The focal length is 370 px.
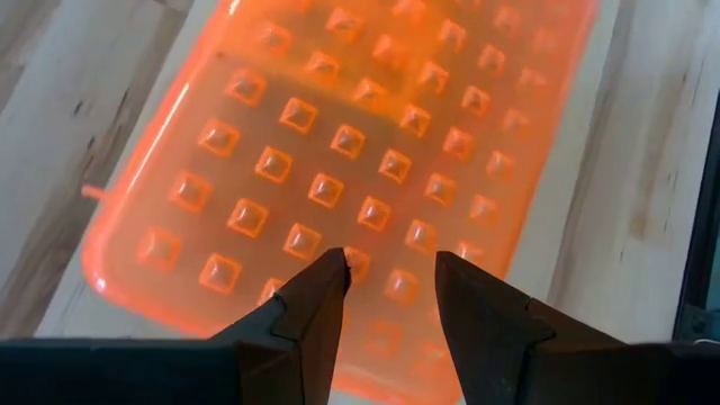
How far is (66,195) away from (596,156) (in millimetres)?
253

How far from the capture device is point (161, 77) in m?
0.15

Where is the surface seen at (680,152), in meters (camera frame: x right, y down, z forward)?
(0.193, -0.033, 0.220)

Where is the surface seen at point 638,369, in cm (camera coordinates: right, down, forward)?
(3.0, 1.8, 3.9)

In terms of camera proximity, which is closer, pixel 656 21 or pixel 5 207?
pixel 5 207

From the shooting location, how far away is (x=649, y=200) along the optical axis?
0.21 m

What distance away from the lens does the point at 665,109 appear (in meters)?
0.22

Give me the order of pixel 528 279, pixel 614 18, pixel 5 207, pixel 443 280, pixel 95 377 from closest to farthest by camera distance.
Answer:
pixel 95 377 → pixel 443 280 → pixel 5 207 → pixel 528 279 → pixel 614 18

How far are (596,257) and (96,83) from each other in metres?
0.25

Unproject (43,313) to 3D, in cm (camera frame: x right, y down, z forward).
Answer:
(-11.8, 4.0, 13.3)

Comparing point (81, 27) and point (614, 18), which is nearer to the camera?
point (81, 27)

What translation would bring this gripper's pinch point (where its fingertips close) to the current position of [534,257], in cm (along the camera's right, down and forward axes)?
(7.9, 0.7, 7.9)

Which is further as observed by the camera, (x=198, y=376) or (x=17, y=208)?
(x=17, y=208)

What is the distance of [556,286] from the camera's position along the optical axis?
19.1cm

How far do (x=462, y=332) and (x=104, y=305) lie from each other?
13.4 cm

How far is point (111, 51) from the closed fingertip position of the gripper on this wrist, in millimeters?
142

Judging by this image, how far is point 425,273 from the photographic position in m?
0.12

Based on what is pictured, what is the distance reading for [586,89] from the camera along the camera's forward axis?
0.20 metres

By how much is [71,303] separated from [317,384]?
0.12m

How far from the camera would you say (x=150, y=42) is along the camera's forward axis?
14.8 centimetres

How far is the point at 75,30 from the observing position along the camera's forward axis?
5.59 inches

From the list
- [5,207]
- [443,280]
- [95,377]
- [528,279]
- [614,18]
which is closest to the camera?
[95,377]

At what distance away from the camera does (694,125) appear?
0.22 m

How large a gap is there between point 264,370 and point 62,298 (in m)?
0.14

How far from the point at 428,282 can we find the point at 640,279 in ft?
0.52

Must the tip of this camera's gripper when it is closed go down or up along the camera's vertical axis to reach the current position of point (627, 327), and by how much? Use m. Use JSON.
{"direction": "down", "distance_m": 0.049}

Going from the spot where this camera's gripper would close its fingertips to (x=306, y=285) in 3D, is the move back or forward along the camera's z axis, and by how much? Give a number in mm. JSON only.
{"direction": "back", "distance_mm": 30}
